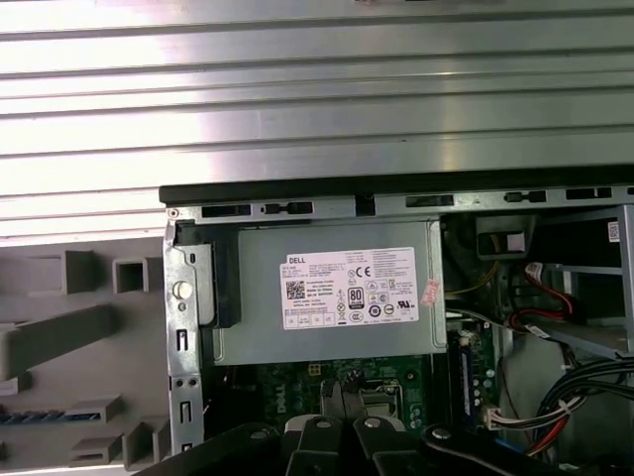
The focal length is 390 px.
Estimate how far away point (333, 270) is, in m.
0.22
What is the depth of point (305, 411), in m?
0.35
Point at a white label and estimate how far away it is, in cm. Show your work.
Location: (358, 287)
Edges: (282, 293), (416, 283)
Span in the image = √((416 - 282)² + (293 - 283)²) = 134 px
True span ≈ 7.7 cm
Depth = focal length · true span / span in the image = 390 · 7.7 / 134 = 22.4 cm
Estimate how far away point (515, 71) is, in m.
0.39
